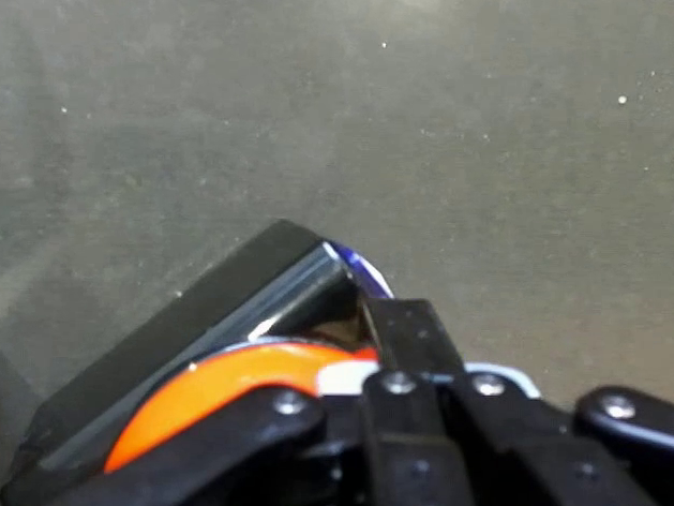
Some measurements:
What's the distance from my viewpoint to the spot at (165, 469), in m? 0.102
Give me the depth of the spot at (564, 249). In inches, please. 11.5
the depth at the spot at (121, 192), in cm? 25.6
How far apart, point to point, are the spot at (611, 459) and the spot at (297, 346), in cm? 8.9
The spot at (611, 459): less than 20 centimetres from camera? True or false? true
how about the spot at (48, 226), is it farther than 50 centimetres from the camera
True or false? false
